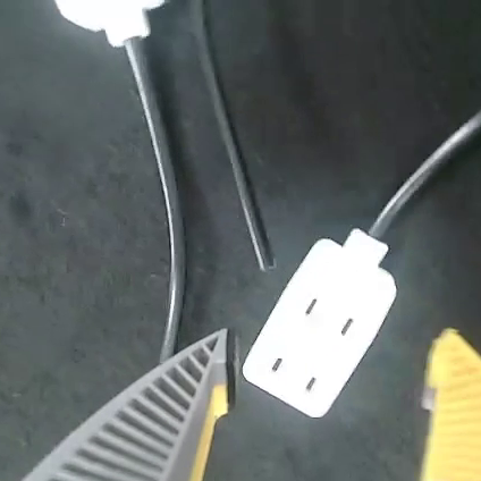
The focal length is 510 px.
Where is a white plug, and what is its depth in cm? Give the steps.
Pixel: (285, 368)
Edges: (280, 398), (373, 238)
Apparent size = √((373 − 280)² + (398 − 238)²) = 185 px
Actual size ≈ 5.5 cm
Distance = focal length × actual size / apparent size = 510 × 5.5 / 185 = 15.2 cm
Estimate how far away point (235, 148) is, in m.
0.162
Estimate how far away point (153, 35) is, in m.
0.158
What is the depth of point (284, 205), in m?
0.164
